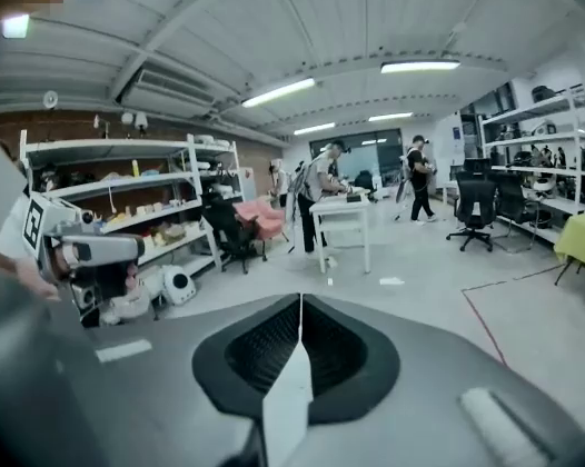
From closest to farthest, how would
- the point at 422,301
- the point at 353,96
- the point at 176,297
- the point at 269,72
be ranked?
the point at 422,301 < the point at 176,297 < the point at 269,72 < the point at 353,96

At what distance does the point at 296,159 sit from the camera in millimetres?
5158

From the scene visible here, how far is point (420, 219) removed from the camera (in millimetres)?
3049

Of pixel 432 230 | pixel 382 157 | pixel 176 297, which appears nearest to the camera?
pixel 176 297

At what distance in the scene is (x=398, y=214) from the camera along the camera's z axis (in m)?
3.51

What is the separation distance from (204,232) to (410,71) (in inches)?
184.21

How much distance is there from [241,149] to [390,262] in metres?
4.47

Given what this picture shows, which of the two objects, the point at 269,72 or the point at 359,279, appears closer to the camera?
the point at 359,279

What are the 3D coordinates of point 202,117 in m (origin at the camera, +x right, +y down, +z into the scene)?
(-1.837, -2.269, 2.713)

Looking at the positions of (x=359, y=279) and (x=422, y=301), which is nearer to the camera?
(x=422, y=301)

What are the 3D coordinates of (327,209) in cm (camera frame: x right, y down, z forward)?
(36.4, -24.7, 171.5)

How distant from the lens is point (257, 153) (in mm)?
4840

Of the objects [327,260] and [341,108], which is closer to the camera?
[327,260]

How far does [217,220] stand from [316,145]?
430.6 cm

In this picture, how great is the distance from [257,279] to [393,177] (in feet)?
17.08

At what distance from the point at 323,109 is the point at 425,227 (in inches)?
151.96

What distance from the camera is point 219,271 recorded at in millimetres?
2436

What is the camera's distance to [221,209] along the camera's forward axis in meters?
1.99

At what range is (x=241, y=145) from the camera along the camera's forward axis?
4240 millimetres

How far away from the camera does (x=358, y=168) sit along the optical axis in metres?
5.05

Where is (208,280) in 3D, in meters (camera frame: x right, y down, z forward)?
(-1.163, 0.669, 2.220)

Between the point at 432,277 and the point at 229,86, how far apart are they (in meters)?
4.08

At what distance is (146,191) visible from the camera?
2.14 metres
